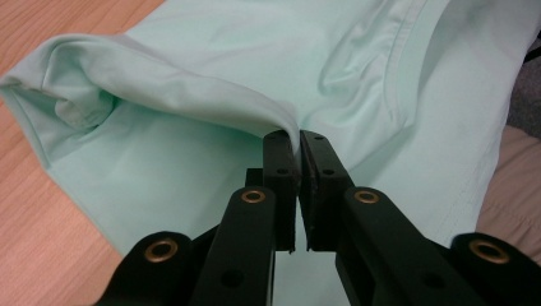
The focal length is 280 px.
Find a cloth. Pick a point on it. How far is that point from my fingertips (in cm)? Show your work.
Where the fingertips would meet: pixel (295, 158), depth ≈ 11.2 cm
Cloth: pixel (126, 92), depth ≈ 11.9 cm
Ahead = object depth − fingertip depth = 11.9 − 11.2 = 0.7 cm
Right of the fingertips ≈ -7.2 cm
Down from the fingertips ≈ -2.8 cm
Straight-line distance = √(ahead² + right² + down²) = √(0.7² + (-7.2)² + (-2.8)²) = 7.8 cm
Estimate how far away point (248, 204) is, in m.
0.07
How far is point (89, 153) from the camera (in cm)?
13.8
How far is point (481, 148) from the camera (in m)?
0.17
